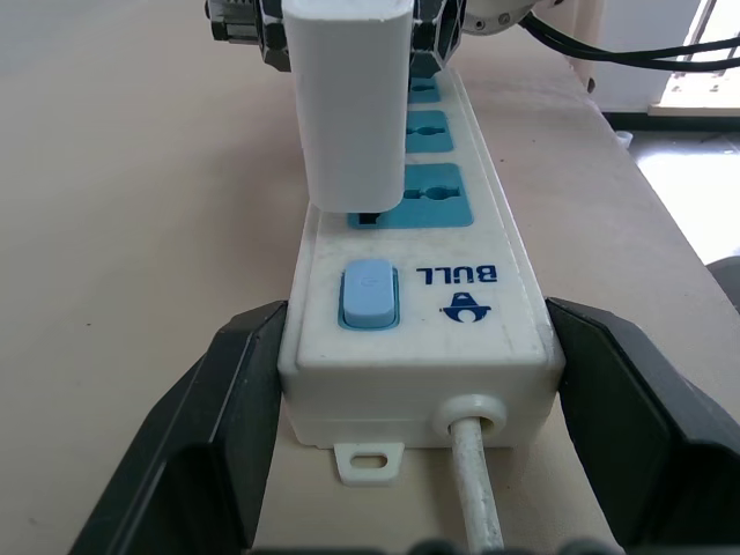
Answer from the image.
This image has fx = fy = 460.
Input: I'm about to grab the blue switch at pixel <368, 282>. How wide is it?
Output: 1.1 cm
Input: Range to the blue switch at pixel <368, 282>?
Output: 10.1 cm
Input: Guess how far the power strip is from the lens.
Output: 9.5 cm
